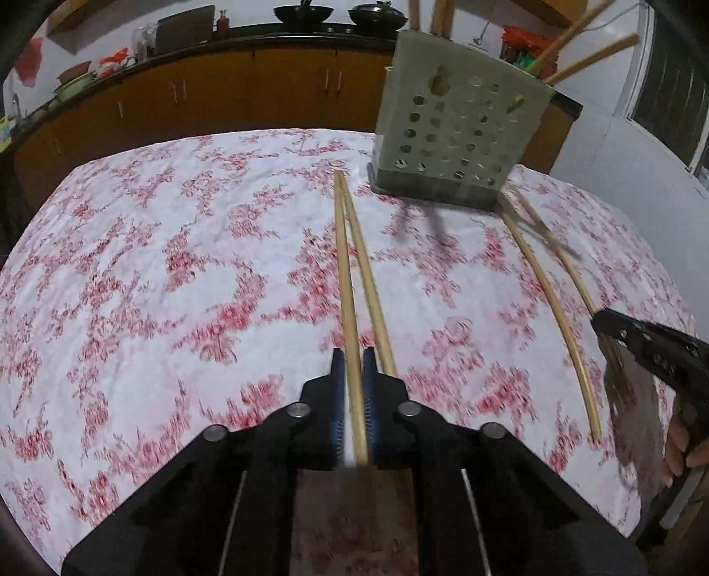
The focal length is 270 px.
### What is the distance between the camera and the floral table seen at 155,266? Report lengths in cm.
14.9 cm

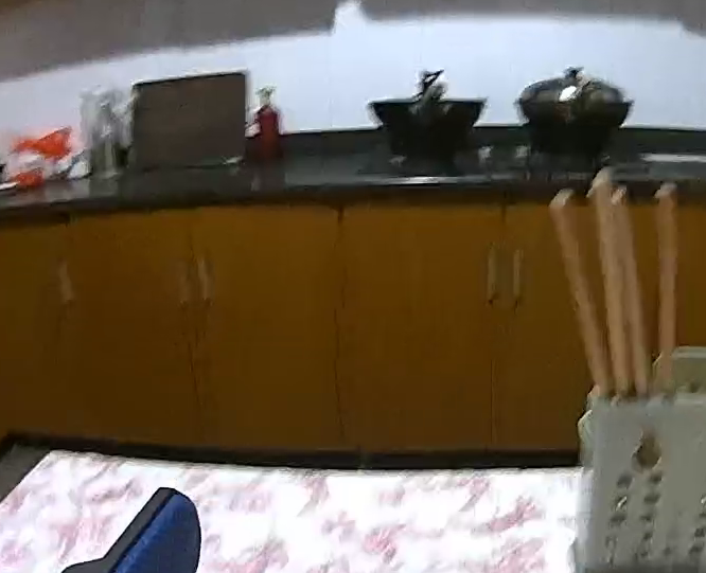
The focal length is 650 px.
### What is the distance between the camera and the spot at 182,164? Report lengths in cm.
207.0 cm

